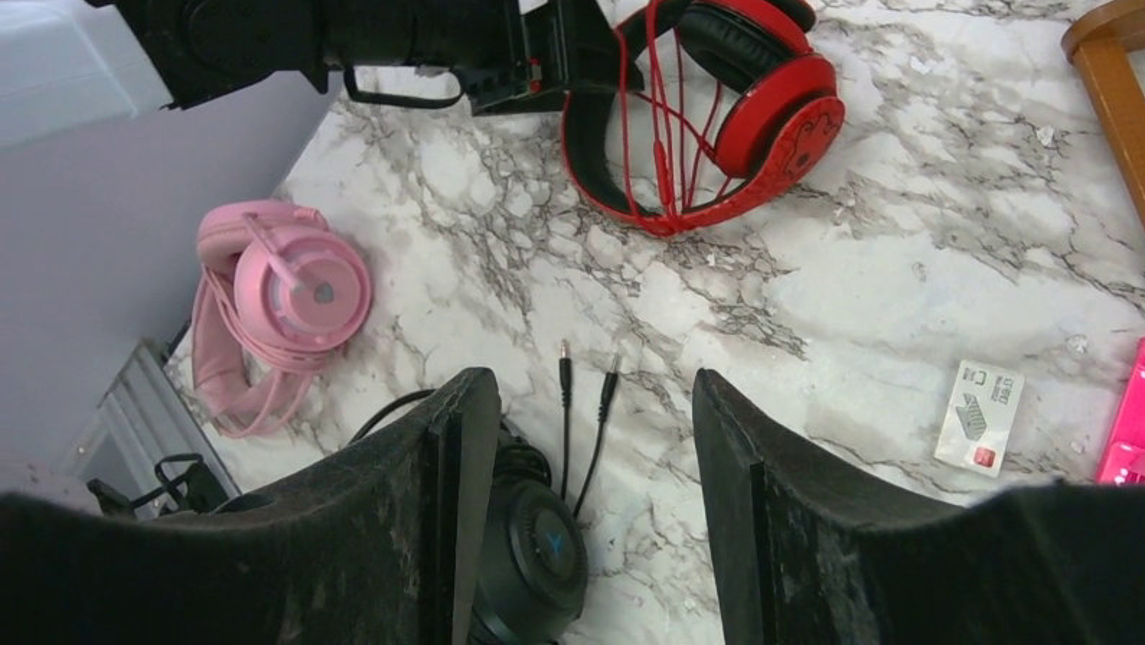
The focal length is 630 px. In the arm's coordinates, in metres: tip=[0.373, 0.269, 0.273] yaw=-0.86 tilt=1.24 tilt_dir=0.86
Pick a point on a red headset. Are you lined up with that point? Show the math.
Red headset: at (740, 23)
Spot straight below the gripper: (787, 465)
Gap right in the picture ≈ 0.014 m (measured parallel to the ground, though from here the point appears left of the landing spot)
Gap up in the picture ≈ 0.246 m
Picture right, in the arm's axes = (cos(yaw), sin(yaw)) = (cos(-0.86), sin(-0.86)) = (0.652, -0.758)
Picture up, in the arm's axes = (-sin(yaw), cos(yaw)) = (0.758, 0.652)
Move = gap right * picture right + gap up * picture up = 0.014 * (0.652, -0.758) + 0.246 * (0.758, 0.652) = (0.196, 0.150) m
Goal = tip + move = (0.373, 0.269) + (0.196, 0.150) = (0.569, 0.419) m
Distance to move = sqrt(0.196^2 + 0.150^2) = 0.247 m
Lined up (within 0.02 m)? 0.247 >= 0.02, so no
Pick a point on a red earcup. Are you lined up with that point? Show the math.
Red earcup: at (801, 81)
Spot straight below the gripper: (787, 465)
Gap right in the picture ≈ 0.043 m
Gap up in the picture ≈ 0.198 m
Picture right, in the arm's axes = (cos(yaw), sin(yaw)) = (cos(-0.86), sin(-0.86)) = (0.652, -0.758)
Picture up, in the arm's axes = (-sin(yaw), cos(yaw)) = (0.758, 0.652)
Move = gap right * picture right + gap up * picture up = 0.043 * (0.652, -0.758) + 0.198 * (0.758, 0.652) = (0.178, 0.097) m
Goal = tip + move = (0.373, 0.269) + (0.178, 0.097) = (0.551, 0.366) m
Distance to move = sqrt(0.178^2 + 0.097^2) = 0.203 m
Lined up (within 0.02 m)? 0.203 >= 0.02, so no
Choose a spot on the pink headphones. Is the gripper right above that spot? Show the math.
Pink headphones: at (281, 297)
Spot straight below the gripper: (787, 465)
Gap right in the picture ≈ -0.352 m
Gap up in the picture ≈ 0.132 m
Picture right, in the arm's axes = (cos(yaw), sin(yaw)) = (cos(-0.86), sin(-0.86)) = (0.652, -0.758)
Picture up, in the arm's axes = (-sin(yaw), cos(yaw)) = (0.758, 0.652)
Move = gap right * picture right + gap up * picture up = -0.352 * (0.652, -0.758) + 0.132 * (0.758, 0.652) = (-0.129, 0.353) m
Goal = tip + move = (0.373, 0.269) + (-0.129, 0.353) = (0.244, 0.622) m
Distance to move = sqrt((-0.129)^2 + 0.353^2) = 0.376 m
Lined up (within 0.02 m)? 0.376 >= 0.02, so no
